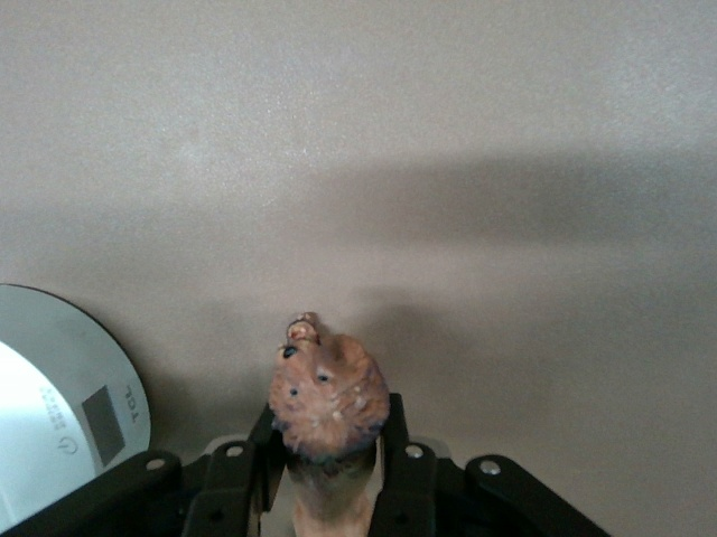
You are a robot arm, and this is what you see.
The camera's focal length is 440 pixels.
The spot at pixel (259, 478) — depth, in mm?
From where the picture was taken, the spot at pixel (259, 478) is about 116 millimeters away.
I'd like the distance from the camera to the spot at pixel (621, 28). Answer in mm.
The spot at pixel (621, 28) lies at roughly 143 millimeters from the camera.
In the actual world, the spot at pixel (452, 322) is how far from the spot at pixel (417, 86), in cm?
Going straight from the spot at pixel (452, 322) to the spot at pixel (417, 86) covers 8.9 centimeters.
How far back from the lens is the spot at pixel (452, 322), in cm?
From the lens, the spot at pixel (452, 322) is about 17.1 centimeters away.
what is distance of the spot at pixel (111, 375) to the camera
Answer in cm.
In camera coordinates, the spot at pixel (111, 375) has a depth of 17.4 centimeters.
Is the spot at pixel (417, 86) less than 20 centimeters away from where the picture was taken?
yes
